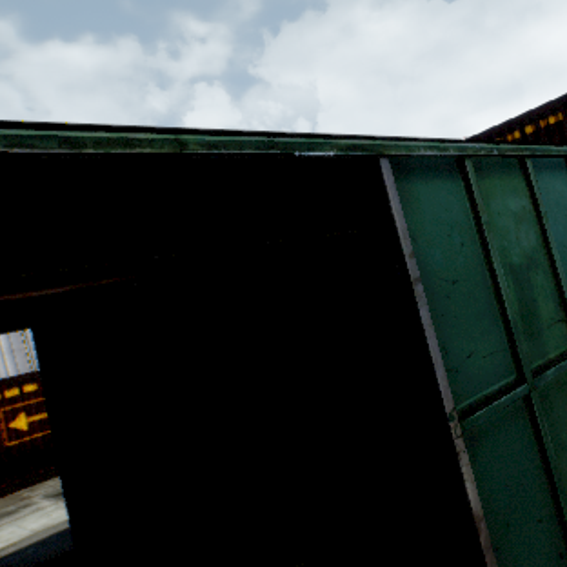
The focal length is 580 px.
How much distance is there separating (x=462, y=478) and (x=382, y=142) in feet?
6.20

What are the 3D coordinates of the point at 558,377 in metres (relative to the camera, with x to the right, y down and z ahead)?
(1.99, 0.66, 3.97)

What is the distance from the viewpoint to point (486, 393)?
3425 millimetres

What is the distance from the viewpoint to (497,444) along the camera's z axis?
339 cm

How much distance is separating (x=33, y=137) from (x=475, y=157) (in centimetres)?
287

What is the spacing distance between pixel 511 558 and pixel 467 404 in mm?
885

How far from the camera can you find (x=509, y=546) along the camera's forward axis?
3.28 metres

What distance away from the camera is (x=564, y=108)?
12.3 m

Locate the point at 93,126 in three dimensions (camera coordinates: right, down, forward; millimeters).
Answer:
(-685, -601, 2263)

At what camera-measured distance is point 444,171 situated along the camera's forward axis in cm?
363

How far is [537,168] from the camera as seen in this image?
4426 mm

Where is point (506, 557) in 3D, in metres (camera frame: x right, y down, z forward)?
(1.28, 1.52, 3.24)

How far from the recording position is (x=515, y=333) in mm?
3657

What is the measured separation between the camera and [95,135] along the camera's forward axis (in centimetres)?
222

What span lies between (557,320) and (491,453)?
1.33 metres

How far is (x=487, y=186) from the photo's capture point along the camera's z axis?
3.91 m

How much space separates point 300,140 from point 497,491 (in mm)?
2268
